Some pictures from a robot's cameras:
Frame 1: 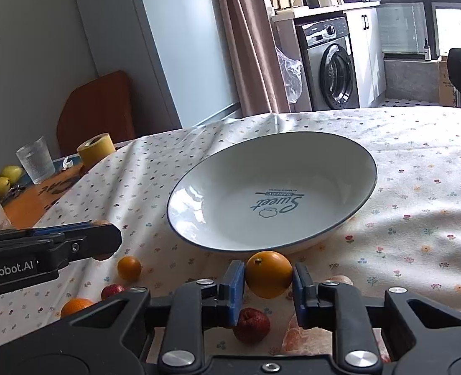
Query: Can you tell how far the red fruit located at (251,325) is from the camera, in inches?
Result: 7.5 inches
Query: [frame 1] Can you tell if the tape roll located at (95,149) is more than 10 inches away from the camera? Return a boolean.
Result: True
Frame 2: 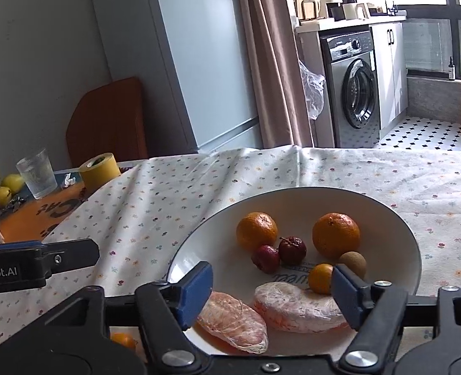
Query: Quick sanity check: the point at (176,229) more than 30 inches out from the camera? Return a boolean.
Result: False
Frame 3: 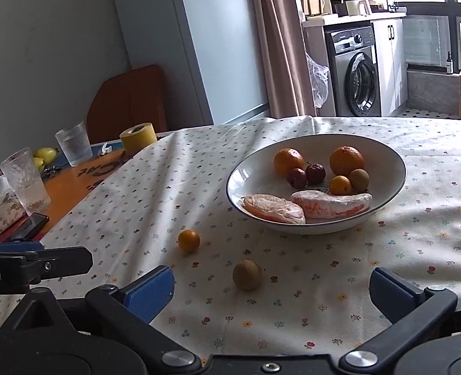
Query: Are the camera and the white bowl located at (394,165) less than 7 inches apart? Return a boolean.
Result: False
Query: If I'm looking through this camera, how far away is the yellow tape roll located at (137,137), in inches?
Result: 26.6 inches
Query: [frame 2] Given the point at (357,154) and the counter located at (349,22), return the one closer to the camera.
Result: The point at (357,154)
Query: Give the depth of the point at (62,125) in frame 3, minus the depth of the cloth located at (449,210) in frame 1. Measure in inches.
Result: 42.2 inches
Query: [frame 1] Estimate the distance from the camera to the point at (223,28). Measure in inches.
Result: 47.3 inches
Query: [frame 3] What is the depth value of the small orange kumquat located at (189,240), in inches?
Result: 13.2 inches
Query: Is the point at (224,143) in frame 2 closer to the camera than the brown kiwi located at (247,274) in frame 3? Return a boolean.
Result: False
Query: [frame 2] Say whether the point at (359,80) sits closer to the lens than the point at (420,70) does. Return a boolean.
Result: True
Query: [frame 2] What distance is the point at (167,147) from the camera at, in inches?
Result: 47.9 inches
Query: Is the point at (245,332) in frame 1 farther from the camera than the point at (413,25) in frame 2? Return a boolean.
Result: False
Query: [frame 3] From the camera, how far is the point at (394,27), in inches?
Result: 81.5 inches
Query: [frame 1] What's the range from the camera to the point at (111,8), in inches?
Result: 41.0 inches
